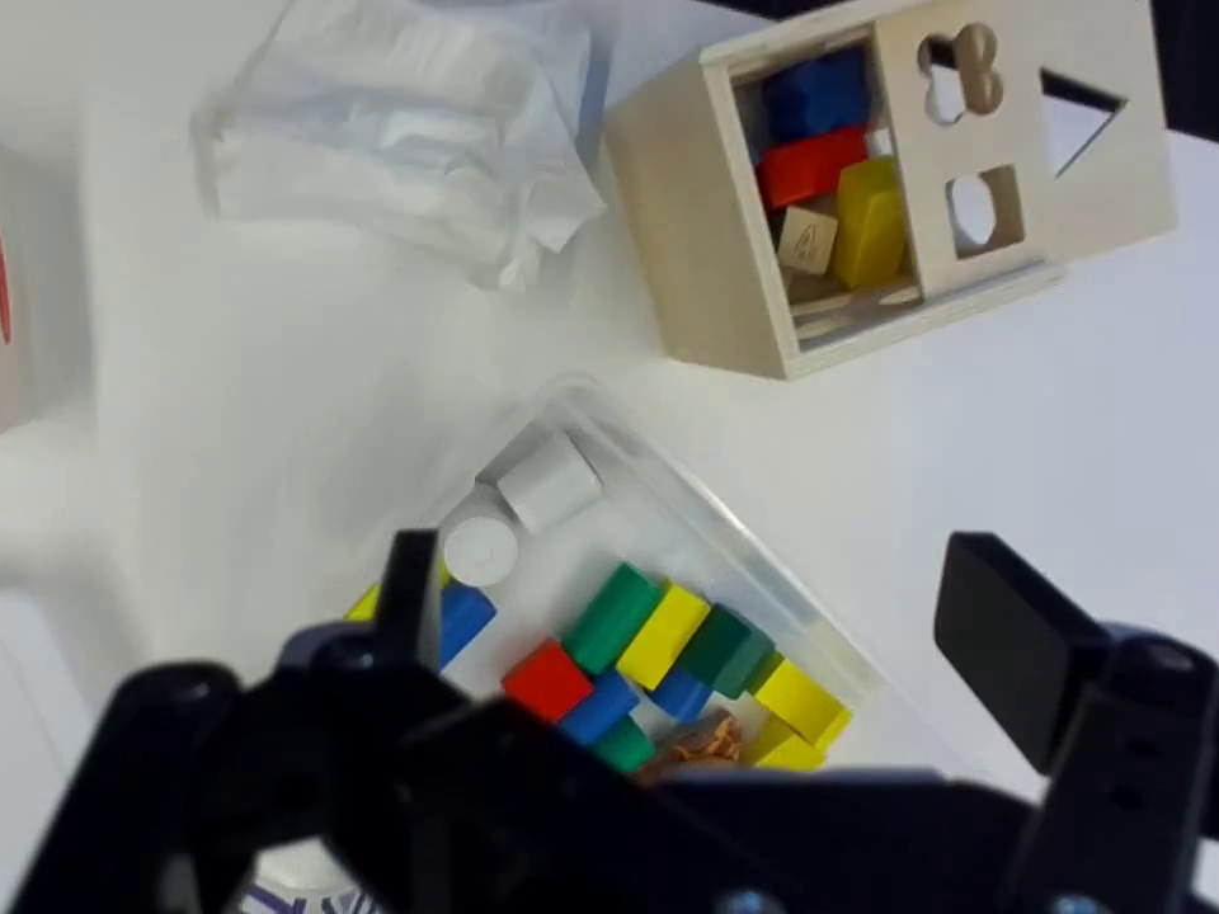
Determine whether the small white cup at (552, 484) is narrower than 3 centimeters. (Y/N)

N

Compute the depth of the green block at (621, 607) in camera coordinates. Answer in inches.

About 20.5 inches

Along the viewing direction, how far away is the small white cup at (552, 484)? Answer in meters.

About 0.485 meters

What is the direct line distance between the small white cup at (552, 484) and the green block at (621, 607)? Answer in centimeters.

About 8.8 centimeters

